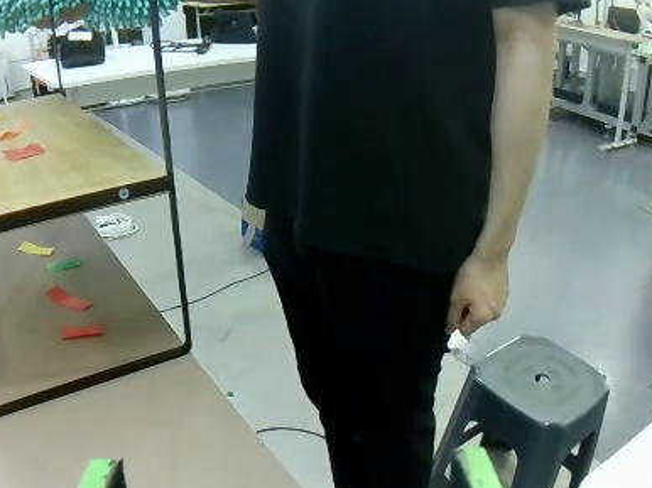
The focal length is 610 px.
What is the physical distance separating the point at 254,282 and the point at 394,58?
72.47 inches

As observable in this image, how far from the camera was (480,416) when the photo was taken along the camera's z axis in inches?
44.97

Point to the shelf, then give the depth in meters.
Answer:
[4,168], 0.462 meters

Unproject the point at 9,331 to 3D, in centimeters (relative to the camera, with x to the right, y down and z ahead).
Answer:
(-30.3, 8.2, 52.4)

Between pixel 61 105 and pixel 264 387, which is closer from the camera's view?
pixel 61 105

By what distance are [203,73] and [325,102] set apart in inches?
57.54

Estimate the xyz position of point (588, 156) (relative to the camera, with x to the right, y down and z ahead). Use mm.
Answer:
(1679, -571, 3612)

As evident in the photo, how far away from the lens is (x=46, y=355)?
49.2 centimetres

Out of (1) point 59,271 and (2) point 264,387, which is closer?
(1) point 59,271

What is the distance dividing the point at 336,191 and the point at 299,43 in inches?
6.57

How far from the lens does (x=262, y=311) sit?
7.083ft

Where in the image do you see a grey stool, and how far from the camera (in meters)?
(532, 397), 1.098 meters

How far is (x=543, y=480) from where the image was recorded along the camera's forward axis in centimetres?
106.0

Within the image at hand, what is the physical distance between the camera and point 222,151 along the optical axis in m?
3.693

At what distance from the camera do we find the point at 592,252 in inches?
96.38

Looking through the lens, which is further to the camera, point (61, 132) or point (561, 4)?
point (61, 132)

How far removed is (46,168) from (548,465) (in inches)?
39.38

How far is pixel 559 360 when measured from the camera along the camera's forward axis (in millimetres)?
1203

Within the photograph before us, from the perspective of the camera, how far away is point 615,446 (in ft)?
4.805
